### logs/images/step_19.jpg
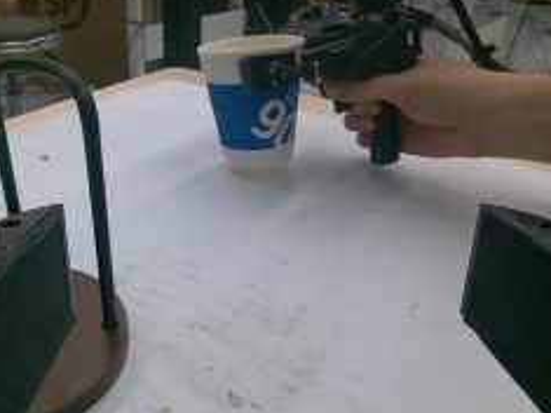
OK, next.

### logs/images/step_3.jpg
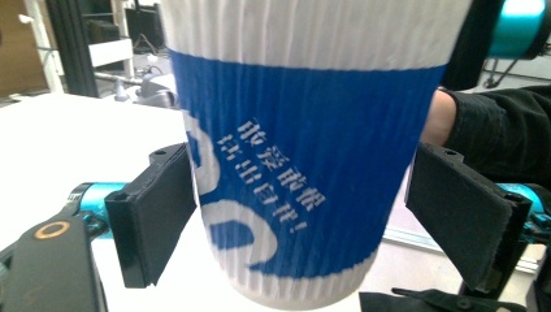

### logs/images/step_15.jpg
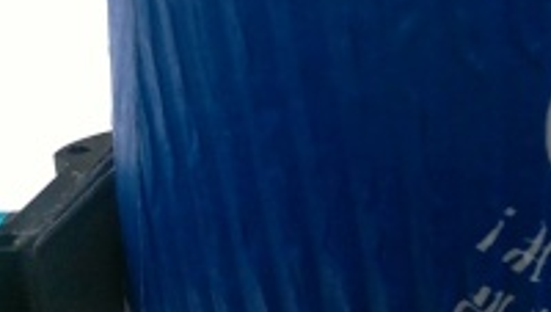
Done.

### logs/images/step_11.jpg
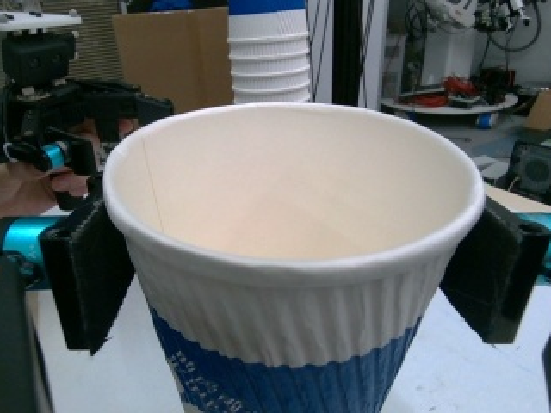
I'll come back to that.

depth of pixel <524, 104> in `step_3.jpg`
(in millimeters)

269

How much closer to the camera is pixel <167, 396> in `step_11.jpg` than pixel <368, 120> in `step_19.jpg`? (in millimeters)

155

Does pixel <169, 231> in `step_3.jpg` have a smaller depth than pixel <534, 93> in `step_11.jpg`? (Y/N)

Y

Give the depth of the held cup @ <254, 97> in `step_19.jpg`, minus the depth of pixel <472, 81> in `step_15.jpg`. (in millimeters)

326

